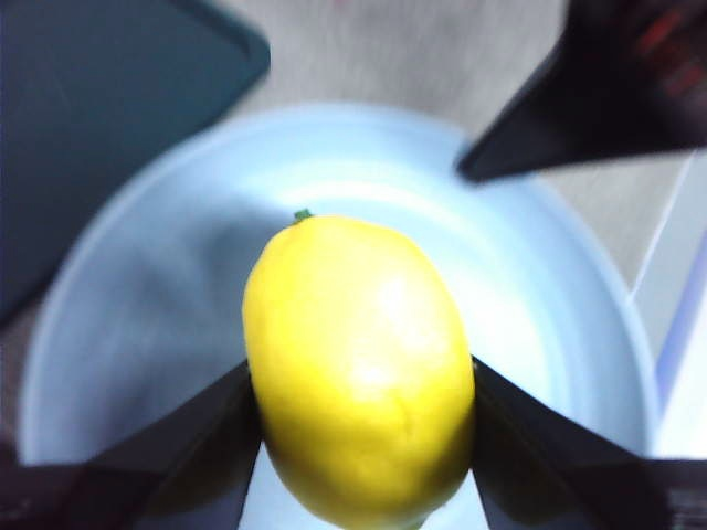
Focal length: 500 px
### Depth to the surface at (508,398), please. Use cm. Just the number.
10.2

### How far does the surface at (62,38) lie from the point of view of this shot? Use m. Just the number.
0.298

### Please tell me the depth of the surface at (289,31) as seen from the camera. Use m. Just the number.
0.324

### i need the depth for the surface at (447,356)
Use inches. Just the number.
4.0

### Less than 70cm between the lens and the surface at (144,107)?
yes

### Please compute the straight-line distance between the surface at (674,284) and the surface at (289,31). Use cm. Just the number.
28.1

